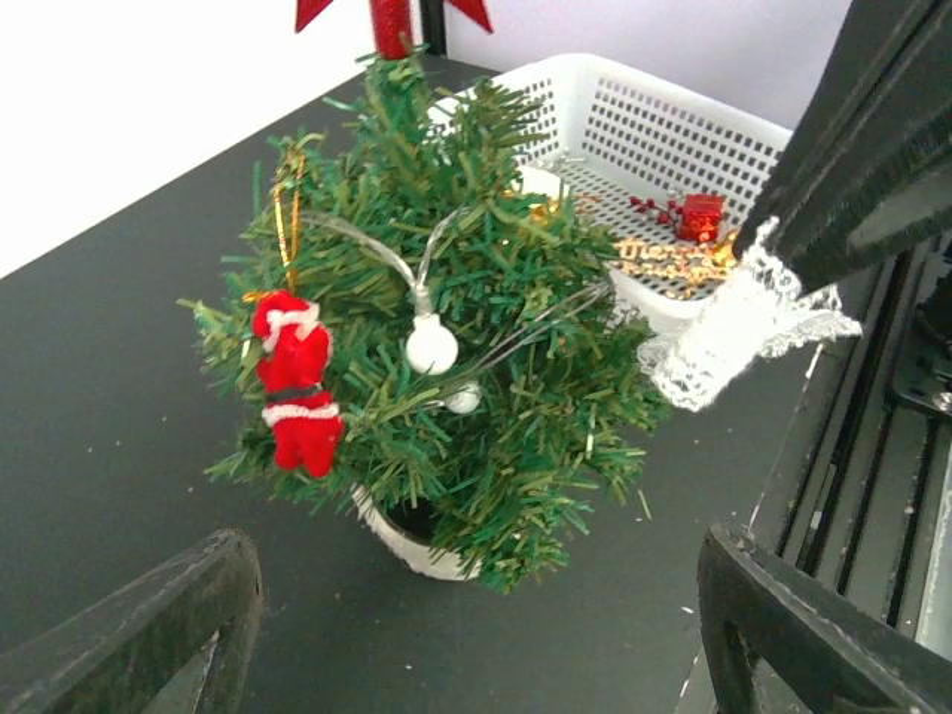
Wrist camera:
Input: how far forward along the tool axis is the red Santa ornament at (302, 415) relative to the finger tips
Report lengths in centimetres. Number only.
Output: 7.5
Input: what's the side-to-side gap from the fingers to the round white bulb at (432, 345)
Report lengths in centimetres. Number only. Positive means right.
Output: -1.5
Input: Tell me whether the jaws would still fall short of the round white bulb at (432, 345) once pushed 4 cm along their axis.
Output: Yes
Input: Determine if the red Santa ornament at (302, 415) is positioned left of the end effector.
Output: Yes
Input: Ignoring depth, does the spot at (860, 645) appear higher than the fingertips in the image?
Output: No
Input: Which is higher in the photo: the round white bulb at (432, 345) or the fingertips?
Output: The round white bulb at (432, 345)
